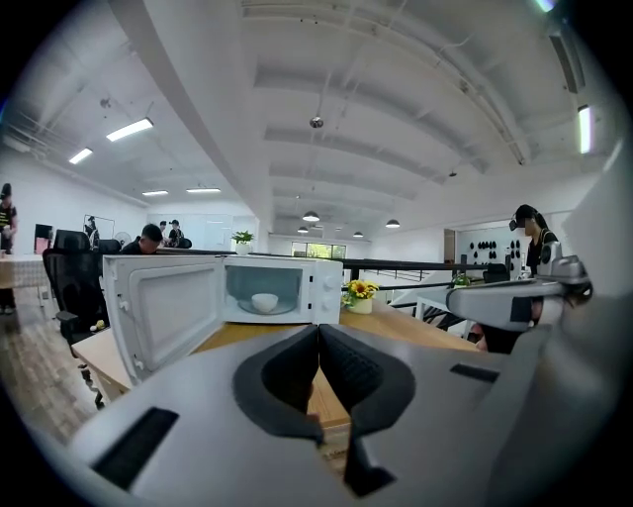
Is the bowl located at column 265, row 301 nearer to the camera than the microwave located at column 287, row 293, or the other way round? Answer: the bowl
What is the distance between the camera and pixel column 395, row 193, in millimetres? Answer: 4907 mm
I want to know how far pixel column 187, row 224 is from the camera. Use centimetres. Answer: 441.4 cm
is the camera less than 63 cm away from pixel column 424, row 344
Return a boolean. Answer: true
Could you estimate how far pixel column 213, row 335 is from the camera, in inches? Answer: 15.4 in
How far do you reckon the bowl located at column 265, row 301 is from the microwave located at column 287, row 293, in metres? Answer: 0.223 m
